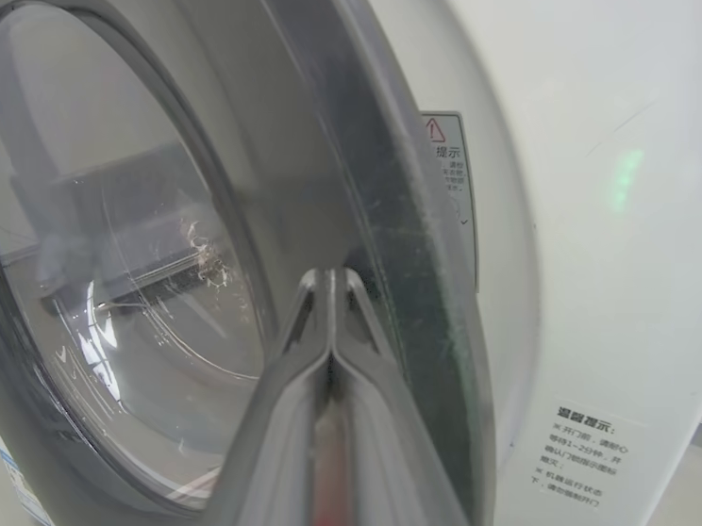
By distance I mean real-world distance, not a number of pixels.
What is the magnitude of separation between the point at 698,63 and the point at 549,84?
0.035m

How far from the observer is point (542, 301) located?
0.165 metres

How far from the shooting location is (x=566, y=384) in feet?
0.567

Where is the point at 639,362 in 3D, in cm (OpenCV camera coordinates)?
(9.3, 3.2, 16.0)

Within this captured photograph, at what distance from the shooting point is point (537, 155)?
0.147 meters

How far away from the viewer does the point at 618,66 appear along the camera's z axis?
129 millimetres

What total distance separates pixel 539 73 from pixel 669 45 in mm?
32

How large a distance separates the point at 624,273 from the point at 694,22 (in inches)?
2.82

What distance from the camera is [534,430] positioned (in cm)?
18.5

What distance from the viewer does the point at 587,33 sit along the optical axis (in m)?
0.128

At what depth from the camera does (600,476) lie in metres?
0.182

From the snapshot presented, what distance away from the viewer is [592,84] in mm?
133

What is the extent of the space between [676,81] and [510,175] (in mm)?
49

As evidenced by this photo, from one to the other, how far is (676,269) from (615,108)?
51 millimetres

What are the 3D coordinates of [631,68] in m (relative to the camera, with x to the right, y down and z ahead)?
(0.076, -0.053, 0.128)

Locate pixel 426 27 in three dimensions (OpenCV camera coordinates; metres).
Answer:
(0.024, -0.074, 0.144)

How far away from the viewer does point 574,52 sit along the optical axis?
13.2cm
